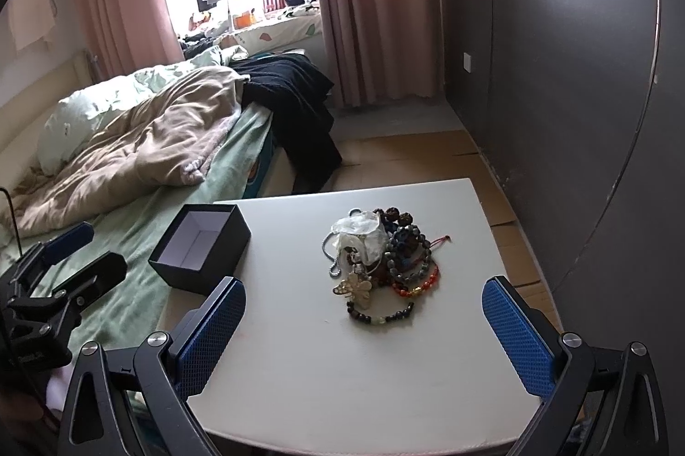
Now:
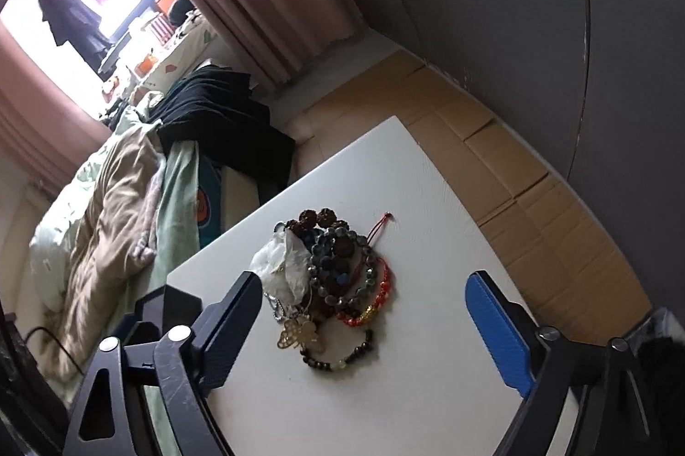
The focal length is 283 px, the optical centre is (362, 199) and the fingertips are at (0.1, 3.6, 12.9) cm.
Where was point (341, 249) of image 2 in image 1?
[411, 243]
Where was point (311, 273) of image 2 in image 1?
[387, 248]
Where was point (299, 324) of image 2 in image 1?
[359, 281]
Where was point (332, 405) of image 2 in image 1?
[361, 350]
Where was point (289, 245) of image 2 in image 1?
[379, 223]
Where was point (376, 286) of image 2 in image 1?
[425, 276]
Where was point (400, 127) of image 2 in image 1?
[472, 187]
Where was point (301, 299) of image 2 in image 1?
[371, 263]
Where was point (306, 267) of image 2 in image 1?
[385, 243]
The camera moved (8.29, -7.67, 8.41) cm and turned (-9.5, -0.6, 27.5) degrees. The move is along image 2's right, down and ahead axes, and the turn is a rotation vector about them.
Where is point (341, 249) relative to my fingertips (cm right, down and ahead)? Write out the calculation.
In image 1: (411, 243)
Lens distortion: small
Without the rotation = (411, 243) rotated by (9.5, 0.6, -27.5) degrees = (417, 169)
Parallax in y = 169 - 249 = -80 px
Pixels from centre = 169 - 199 = -30 px
Depth = (focal length * move down - pixels from centre * move ahead) / parallax = (283 * (-7.67) - (-30) * 8.41) / (-80) = (-2170.61 - (-252.3)) / (-80) = -1918.31 / (-80) = 24.0 cm
Right of the camera = (x - centre x) * depth / focal length = (341 - 362) * 24.0 / 283 = -1.8 cm
Down from the camera = (y - centre y) * depth / focal length = (249 - 199) * 24.0 / 283 = 4.2 cm
Offset = (right, down, depth) - fingertips = (-1.8, 4.2, 24.0) - (0.1, 3.6, 12.9) = (-1.9, 0.6, 11.1) cm
Would the fingertips close on that exact spot? no
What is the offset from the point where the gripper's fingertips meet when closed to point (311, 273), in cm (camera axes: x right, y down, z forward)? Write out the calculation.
In image 1: (387, 248)
Lens distortion: small
Without the rotation = (387, 248) rotated by (9.5, 0.6, -27.5) degrees = (398, 185)
Parallax in y = 185 - 273 = -88 px
Pixels from centre = 185 - 199 = -14 px
Depth = (focal length * move down - pixels from centre * move ahead) / parallax = (283 * (-7.67) - (-14) * 8.41) / (-88) = (-2170.61 - (-117.74)) / (-88) = -2052.87 / (-88) = 23.3 cm
Right of the camera: about -4.3 cm
Down from the camera: about 6.4 cm
Offset = (right, down, depth) - fingertips = (-4.3, 6.4, 23.3) - (0.1, 3.6, 12.9) = (-4.4, 2.8, 10.4) cm
Would the fingertips close on that exact spot? no
